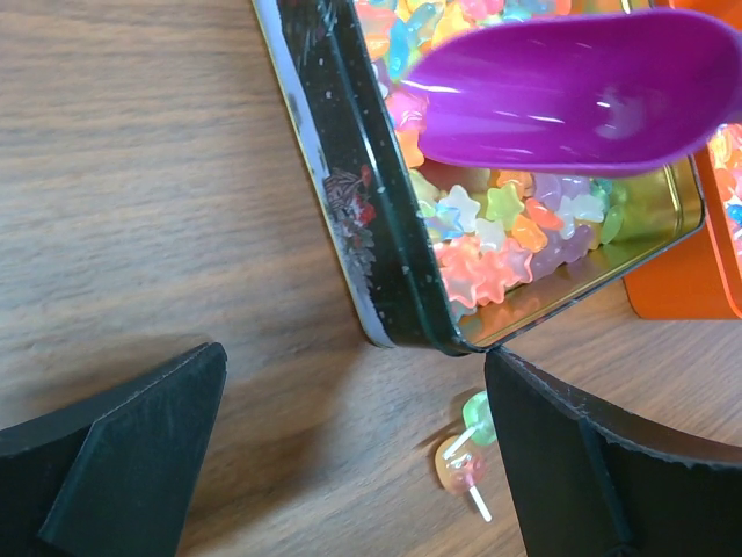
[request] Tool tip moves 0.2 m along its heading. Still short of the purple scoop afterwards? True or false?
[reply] false
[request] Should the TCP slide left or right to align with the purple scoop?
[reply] right
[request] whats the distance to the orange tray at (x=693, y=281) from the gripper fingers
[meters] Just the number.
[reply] 0.196
